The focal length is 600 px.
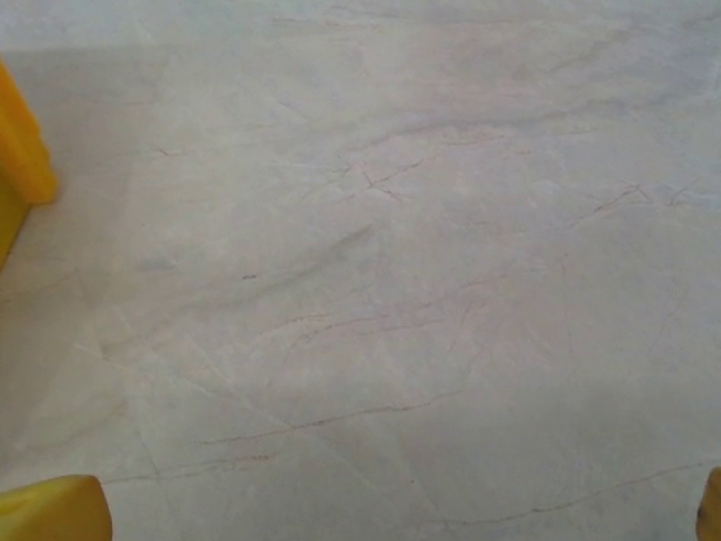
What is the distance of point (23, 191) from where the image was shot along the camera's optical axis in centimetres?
21.8

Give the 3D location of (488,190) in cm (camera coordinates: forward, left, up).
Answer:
(22.0, -4.8, 3.0)

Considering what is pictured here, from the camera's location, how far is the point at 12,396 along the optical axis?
0.18 meters

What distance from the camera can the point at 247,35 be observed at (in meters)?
0.30

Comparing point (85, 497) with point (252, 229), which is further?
point (252, 229)

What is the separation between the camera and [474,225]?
0.21 meters

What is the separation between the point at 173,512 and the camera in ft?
0.50

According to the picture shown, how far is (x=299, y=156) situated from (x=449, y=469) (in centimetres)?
13.7

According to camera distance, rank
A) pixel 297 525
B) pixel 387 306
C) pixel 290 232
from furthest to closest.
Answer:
pixel 290 232 > pixel 387 306 > pixel 297 525

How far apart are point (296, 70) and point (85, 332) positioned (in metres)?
0.15

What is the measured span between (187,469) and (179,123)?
0.508 feet

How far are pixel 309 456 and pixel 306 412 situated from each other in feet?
0.04

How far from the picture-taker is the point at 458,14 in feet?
1.00

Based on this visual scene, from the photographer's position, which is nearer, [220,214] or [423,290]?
[423,290]

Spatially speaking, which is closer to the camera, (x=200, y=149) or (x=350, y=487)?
(x=350, y=487)

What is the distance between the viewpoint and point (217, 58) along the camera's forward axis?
0.951 feet

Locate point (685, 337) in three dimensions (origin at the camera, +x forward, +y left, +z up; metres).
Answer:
(0.174, -0.099, -0.020)

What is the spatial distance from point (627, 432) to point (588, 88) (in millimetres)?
162

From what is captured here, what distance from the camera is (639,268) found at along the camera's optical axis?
0.19m

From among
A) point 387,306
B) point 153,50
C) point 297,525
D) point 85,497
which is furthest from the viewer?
point 153,50

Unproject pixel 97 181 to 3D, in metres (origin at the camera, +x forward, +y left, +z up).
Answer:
(0.237, 0.102, 0.035)

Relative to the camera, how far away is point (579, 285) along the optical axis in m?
0.19

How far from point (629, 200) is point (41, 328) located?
205 mm
